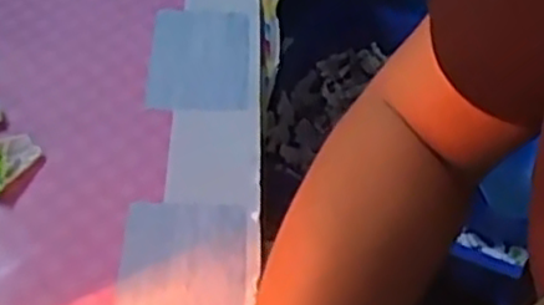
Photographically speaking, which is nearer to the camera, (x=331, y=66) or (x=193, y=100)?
(x=193, y=100)

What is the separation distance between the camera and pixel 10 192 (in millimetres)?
488

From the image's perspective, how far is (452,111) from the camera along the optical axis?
0.35 m

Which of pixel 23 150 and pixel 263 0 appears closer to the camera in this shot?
pixel 23 150

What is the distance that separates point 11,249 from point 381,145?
0.22 metres

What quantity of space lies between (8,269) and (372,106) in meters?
0.22

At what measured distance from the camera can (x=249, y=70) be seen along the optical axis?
1.944 feet

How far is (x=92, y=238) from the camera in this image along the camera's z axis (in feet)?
1.56

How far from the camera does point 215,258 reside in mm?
473

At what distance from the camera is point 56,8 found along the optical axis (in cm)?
62.2

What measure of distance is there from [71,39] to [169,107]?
0.10m

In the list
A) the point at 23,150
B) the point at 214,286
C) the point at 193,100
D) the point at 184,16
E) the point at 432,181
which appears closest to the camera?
the point at 432,181

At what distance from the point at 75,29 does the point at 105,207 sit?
0.17 meters

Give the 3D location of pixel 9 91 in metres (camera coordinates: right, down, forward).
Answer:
(-0.174, -0.040, 0.555)

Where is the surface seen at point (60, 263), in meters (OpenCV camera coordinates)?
(-0.116, 0.061, 0.463)

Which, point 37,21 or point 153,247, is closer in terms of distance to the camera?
point 153,247

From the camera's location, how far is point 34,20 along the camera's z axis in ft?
2.00

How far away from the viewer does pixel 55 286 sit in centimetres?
45.3

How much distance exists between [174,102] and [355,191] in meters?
0.23

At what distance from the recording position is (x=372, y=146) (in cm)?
38.2

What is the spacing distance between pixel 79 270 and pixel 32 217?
4.8cm

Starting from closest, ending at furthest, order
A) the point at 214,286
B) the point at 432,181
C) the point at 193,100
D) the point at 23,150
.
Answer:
the point at 432,181 < the point at 214,286 < the point at 23,150 < the point at 193,100

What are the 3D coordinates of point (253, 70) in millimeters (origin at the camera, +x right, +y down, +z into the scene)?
(-13, -58, 593)
